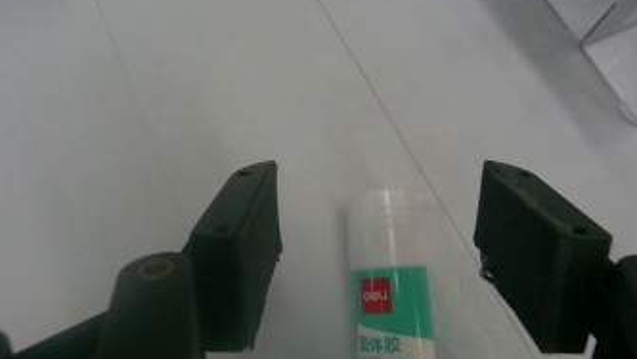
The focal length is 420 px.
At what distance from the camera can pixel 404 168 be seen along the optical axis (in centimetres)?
16.4

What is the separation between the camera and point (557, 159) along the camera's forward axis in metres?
0.16

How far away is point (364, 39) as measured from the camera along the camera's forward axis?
18.1cm

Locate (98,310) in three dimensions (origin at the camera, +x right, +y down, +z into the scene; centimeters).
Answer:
(-8.2, 4.9, 16.1)

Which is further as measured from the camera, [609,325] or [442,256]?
[442,256]

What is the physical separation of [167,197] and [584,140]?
16.8 cm

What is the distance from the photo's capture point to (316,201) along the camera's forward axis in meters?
0.16

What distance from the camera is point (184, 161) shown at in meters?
0.17

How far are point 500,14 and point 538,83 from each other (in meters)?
0.04

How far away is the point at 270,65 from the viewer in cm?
18.1

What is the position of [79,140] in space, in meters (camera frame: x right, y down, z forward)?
(-0.100, -0.017, 0.180)

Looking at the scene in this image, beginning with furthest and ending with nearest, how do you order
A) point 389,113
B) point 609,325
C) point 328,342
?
point 389,113
point 328,342
point 609,325

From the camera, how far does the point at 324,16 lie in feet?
0.61

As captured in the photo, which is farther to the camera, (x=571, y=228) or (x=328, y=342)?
(x=328, y=342)

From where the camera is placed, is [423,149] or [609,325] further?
[423,149]

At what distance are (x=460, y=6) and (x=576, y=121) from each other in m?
0.07

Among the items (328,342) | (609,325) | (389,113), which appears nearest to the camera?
(609,325)

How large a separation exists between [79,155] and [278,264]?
0.316ft

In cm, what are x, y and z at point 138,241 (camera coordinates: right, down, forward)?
(-7.0, 2.4, 16.6)

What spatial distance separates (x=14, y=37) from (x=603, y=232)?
240 millimetres

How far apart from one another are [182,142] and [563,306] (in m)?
0.15

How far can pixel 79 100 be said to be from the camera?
0.607 feet

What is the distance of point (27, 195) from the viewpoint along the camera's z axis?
0.575ft
